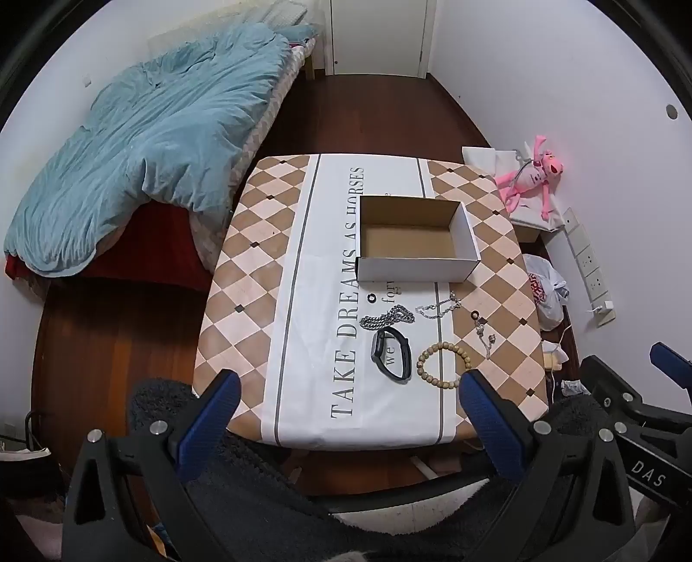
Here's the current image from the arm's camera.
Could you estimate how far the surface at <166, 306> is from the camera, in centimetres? about 87.6 centimetres
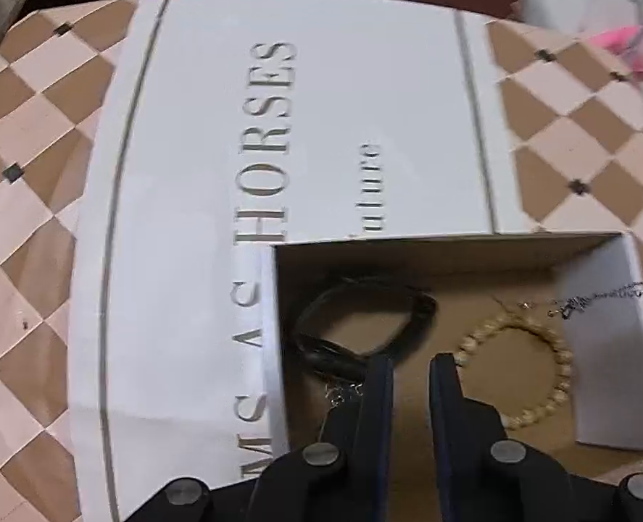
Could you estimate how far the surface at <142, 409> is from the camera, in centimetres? about 21.4 centimetres
